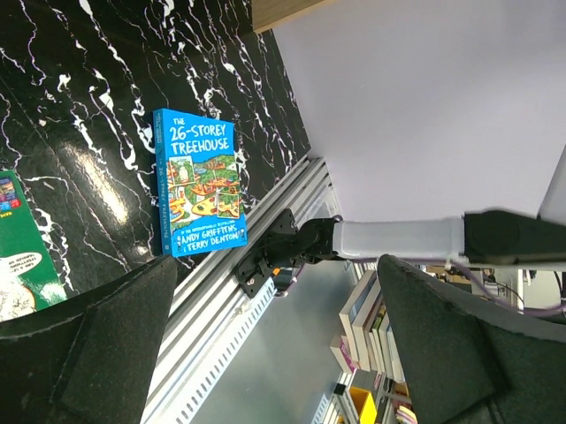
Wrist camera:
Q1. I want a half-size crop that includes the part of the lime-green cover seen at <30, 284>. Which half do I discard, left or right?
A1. right

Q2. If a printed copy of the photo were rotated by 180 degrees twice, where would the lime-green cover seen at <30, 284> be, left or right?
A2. left

